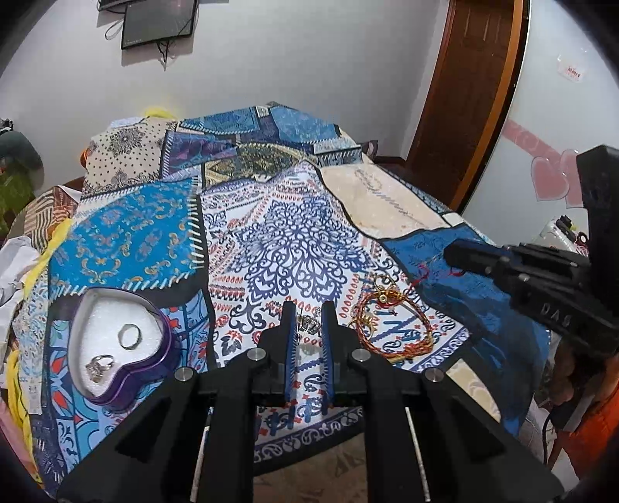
relative depth the spot at (168, 84) wrt the spot at (129, 352) = 77.9 cm.
farthest of the spot at (221, 167) and the spot at (410, 170) = The spot at (410, 170).
the spot at (116, 186) distance from lens = 38.4 cm.
